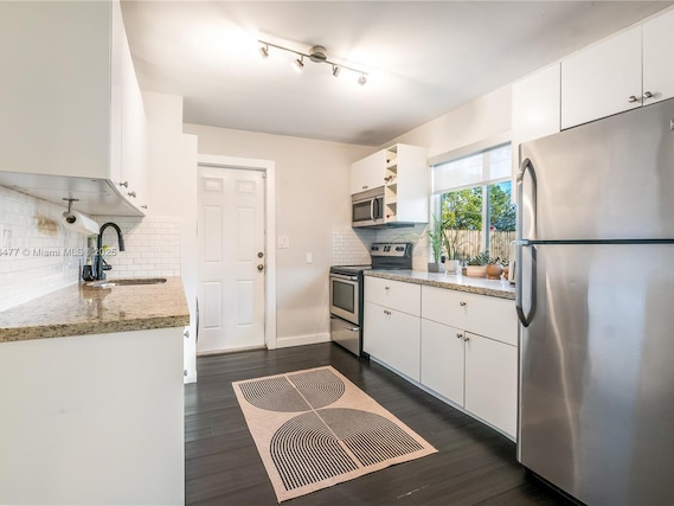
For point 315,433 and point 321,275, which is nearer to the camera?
point 315,433

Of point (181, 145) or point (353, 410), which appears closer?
point (353, 410)

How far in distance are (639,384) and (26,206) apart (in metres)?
2.64

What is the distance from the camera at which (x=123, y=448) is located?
1.17 meters

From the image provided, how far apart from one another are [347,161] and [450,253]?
70.9 inches

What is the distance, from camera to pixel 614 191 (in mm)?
1331

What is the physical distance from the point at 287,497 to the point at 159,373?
0.86 m

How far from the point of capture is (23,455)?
1058mm

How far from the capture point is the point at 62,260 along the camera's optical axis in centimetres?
204

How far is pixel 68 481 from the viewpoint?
1109mm

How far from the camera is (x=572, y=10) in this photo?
1773 millimetres

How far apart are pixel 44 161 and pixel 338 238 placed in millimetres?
3153

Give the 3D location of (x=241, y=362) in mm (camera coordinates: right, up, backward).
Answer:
(-944, -1077, -3366)

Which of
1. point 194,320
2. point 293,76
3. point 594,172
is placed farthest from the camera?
point 194,320

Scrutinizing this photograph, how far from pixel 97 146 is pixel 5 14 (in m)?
0.44

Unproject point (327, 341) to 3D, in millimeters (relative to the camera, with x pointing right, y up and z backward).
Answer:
(-108, -1059, -4038)

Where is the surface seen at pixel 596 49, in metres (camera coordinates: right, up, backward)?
(1.21, 0.95, -1.55)

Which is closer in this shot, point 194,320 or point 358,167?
point 194,320

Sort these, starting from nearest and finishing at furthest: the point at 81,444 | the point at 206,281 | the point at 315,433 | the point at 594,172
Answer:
the point at 81,444
the point at 594,172
the point at 315,433
the point at 206,281

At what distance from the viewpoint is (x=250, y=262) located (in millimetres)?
3808

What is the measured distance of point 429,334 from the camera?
2.52 metres

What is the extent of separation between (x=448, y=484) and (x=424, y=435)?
404 mm

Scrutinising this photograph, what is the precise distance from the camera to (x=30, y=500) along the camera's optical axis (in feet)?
3.50
